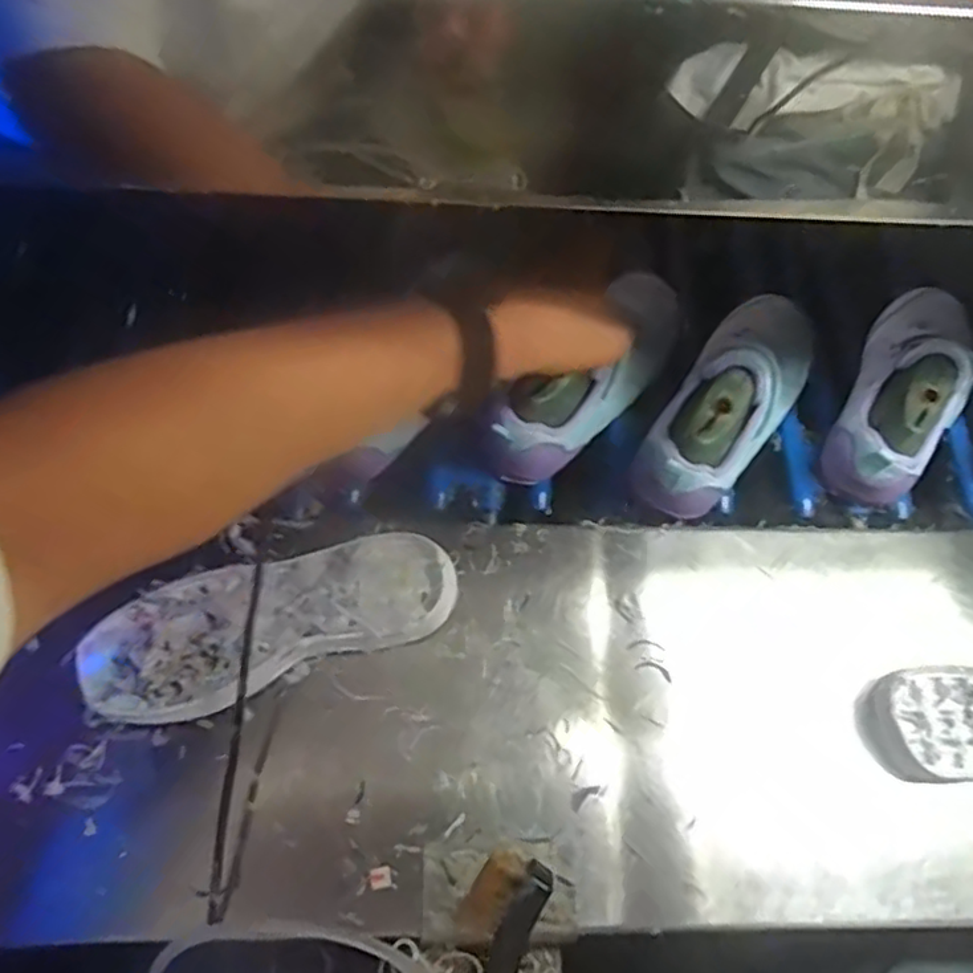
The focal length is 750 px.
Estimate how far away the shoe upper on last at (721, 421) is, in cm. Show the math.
Edges: (794, 303), (656, 511)
Physical size ≈ 17.9 cm
Size in the image = √((794 − 656)² + (511 − 303)²) = 250 px
Distance = focal length × physical size / size in the image = 750 × 17.9 / 250 = 53.7 cm
